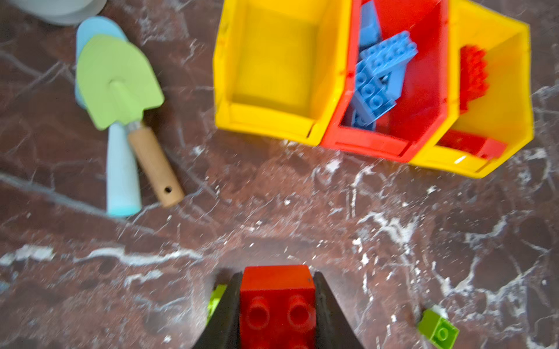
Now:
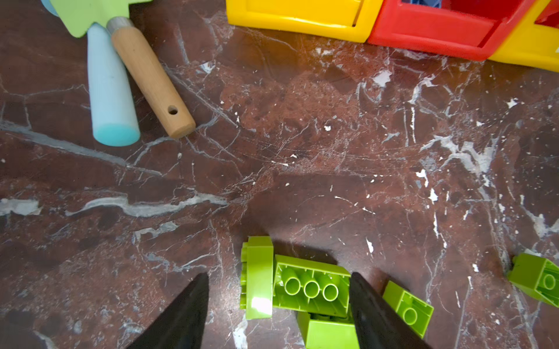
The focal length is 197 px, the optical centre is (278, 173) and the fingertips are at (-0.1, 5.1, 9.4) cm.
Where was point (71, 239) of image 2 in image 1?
[76, 280]
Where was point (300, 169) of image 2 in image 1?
[263, 233]
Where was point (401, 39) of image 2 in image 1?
[342, 147]
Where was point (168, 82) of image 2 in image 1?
[167, 167]
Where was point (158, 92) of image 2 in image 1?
[158, 175]
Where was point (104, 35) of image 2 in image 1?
[122, 131]
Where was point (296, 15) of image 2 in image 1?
[267, 128]
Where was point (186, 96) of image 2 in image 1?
[179, 171]
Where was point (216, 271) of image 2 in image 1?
[189, 312]
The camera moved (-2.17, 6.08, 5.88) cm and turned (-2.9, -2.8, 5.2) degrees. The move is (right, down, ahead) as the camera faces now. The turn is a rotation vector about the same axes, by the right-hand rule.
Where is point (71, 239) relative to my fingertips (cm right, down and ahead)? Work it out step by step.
Match in image 1: (76, 280)
Lens distortion: small, but non-square pixels can throw off triangulation
Depth ≈ 15.8 cm
Right of the camera ≈ -16.7 cm
Down from the camera ≈ 5.0 cm
From the fingertips = (right, down, depth) - fingertips = (-16.7, 5.0, 15.8) - (-0.1, 5.1, 9.4) = (-16.6, -0.1, 6.4) cm
If I closed now, would that point be between the fingertips? no
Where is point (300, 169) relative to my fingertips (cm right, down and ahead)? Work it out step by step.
Match in image 1: (263, 233)
Lens distortion: small, but non-square pixels can throw off triangulation
Depth ≈ 18.5 cm
Right of the camera = (x - centre x) * depth / focal length = (300 - 278) * 18.5 / 197 = 2.1 cm
Down from the camera = (y - centre y) * depth / focal length = (169 - 173) * 18.5 / 197 = -0.4 cm
From the fingertips = (right, down, depth) - fingertips = (2.1, -0.4, 18.5) - (-0.1, 5.1, 9.4) = (2.2, -5.5, 9.1) cm
If I closed now, would that point be between the fingertips? no
